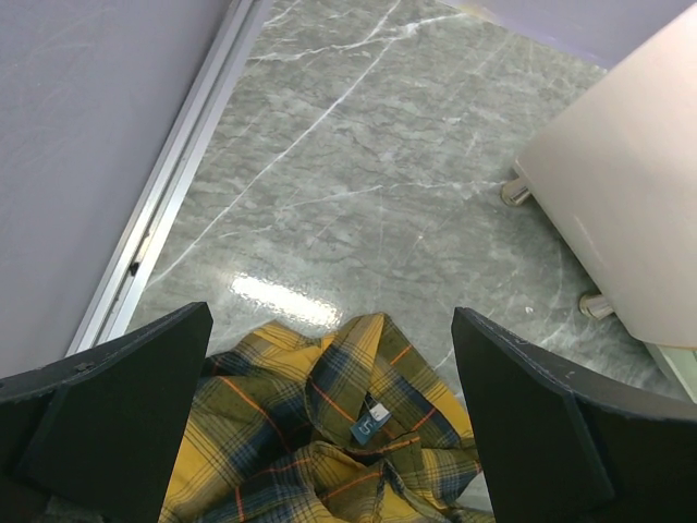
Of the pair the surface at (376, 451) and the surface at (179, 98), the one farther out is the surface at (179, 98).
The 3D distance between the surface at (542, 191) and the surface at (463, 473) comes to 0.220 m.
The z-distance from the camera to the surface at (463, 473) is 0.318 m.
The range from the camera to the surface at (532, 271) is 0.394 m.
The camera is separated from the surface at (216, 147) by 0.381 m.
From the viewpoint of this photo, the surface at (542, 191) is 0.319 m away.
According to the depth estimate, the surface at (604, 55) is 0.437 m from the camera.
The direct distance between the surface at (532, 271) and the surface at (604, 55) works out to 0.247 m.
